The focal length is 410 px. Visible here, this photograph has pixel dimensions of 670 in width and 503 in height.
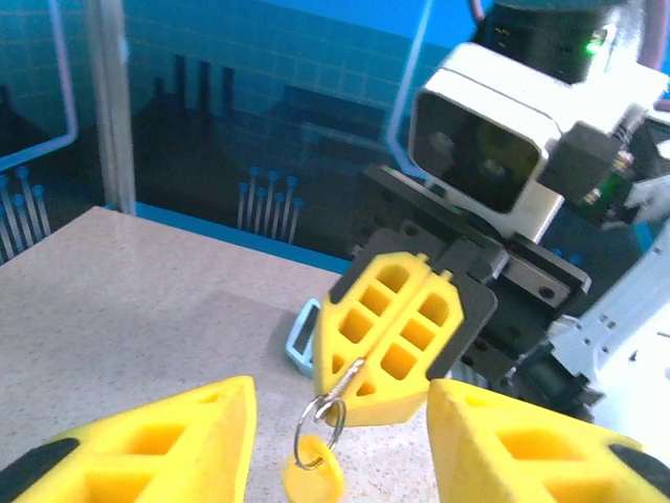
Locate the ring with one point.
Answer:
[319, 430]

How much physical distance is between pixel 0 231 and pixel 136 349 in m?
0.29

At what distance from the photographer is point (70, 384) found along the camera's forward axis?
47.8 cm

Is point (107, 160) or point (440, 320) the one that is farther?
point (107, 160)

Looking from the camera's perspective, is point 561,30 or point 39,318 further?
point 39,318

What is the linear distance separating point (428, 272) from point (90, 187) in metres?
0.80

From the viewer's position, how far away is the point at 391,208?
177 mm

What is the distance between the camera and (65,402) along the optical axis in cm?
45.8

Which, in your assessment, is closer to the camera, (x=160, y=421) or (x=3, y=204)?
(x=160, y=421)

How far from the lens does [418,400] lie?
0.14 metres

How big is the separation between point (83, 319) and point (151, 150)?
14.37 inches

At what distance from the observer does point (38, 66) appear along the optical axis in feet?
1.92

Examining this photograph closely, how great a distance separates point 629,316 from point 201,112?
2.293 ft

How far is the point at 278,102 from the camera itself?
0.69 m

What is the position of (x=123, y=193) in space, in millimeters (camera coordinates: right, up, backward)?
(-428, 116, -818)

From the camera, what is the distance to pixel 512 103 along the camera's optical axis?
0.363ft

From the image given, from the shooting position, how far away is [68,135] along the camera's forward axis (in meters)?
0.68

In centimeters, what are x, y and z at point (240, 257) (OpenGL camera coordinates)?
(-17.4, -1.2, -74.8)
